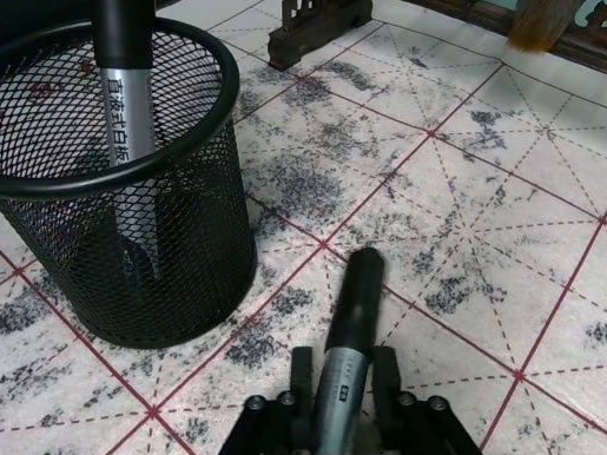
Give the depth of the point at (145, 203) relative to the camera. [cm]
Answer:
Looks like 13.3 centimeters.
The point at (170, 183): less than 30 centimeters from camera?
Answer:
Yes
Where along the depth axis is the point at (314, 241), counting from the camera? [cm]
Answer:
Somewhere near 22.4 centimeters.
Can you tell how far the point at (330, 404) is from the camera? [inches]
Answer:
It's 6.2 inches away.
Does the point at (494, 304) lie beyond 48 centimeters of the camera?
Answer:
No
